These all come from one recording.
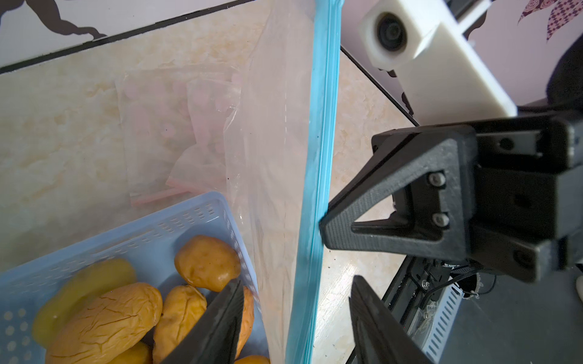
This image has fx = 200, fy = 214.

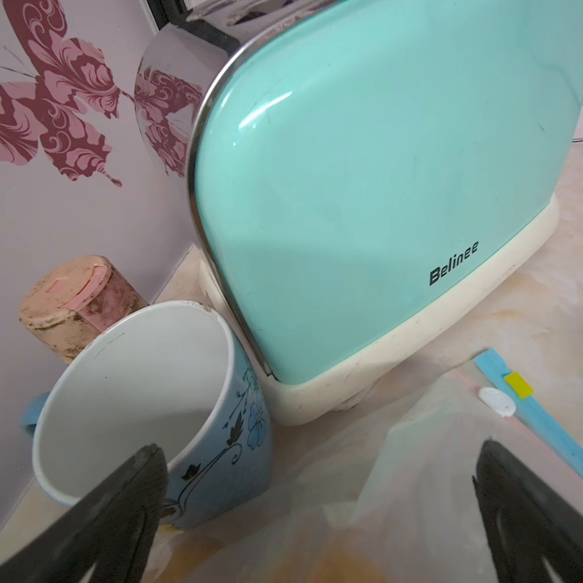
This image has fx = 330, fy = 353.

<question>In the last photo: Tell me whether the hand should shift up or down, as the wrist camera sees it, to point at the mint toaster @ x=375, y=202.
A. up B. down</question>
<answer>A. up</answer>
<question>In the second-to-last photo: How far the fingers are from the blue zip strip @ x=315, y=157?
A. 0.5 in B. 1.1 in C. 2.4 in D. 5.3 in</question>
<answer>C. 2.4 in</answer>
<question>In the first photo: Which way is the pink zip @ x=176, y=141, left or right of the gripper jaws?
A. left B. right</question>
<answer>A. left</answer>
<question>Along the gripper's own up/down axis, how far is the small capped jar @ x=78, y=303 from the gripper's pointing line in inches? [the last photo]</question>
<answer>0.3 in up</answer>
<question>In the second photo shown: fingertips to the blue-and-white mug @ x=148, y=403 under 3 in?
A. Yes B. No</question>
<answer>B. No</answer>
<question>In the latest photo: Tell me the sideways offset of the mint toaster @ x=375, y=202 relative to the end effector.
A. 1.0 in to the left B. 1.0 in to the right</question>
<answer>B. 1.0 in to the right</answer>
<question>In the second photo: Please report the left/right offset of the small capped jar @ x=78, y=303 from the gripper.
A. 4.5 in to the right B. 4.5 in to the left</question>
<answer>B. 4.5 in to the left</answer>
